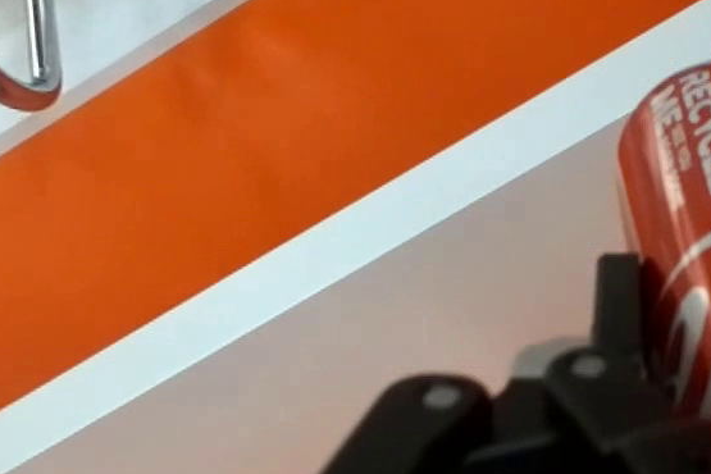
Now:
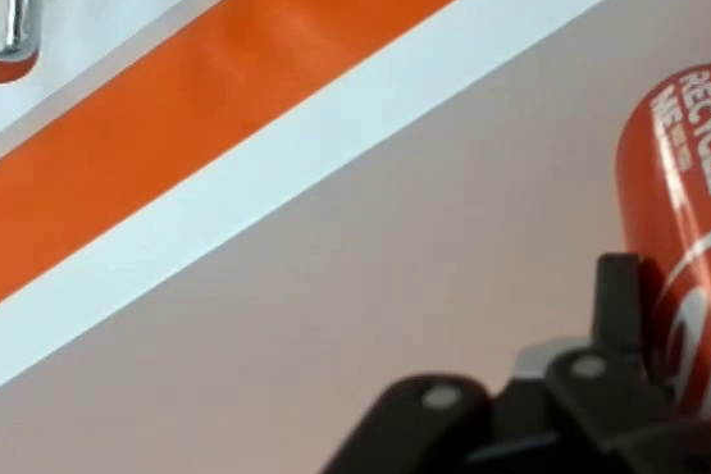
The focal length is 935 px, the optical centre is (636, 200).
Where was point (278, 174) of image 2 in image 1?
[406, 216]
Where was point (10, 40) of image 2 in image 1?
[37, 71]
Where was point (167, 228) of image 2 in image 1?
[319, 252]
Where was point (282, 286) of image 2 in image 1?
[395, 291]
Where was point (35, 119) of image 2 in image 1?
[20, 131]
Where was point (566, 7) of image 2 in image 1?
[611, 110]
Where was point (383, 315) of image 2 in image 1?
[453, 310]
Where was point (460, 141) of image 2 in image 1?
[532, 193]
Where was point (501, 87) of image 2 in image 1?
[565, 160]
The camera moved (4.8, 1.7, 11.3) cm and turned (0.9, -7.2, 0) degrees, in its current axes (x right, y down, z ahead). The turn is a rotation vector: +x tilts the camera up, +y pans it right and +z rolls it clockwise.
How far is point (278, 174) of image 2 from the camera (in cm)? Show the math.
Same point in image 1: (406, 216)
Lens distortion: small
With the camera's turn undone = (406, 216) rotated by (-0.9, 7.2, 0) degrees = (527, 230)
Parallax in x = 527 - 278 = 249 px
Pixels from centre = 527 - 636 = -109 px
Depth = (focal length · move right - pixels from centre · move ahead) / parallax = (935 · 4.8 - (-109) · 11.3) / 249 = (4488 - (-1231.7)) / 249 = 5719.7 / 249 = 23.0 cm
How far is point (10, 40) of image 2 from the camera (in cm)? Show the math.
Same point in image 1: (37, 71)
Lens distortion: small
With the camera's turn undone = (37, 71) rotated by (-0.9, 7.2, 0) degrees = (192, 94)
Parallax in x = 192 - 10 = 182 px
Pixels from centre = 192 - 636 = -444 px
Depth = (focal length · move right - pixels from centre · move ahead) / parallax = (935 · 4.8 - (-444) · 11.3) / 182 = (4488 - (-5017.2)) / 182 = 9505.2 / 182 = 52.2 cm
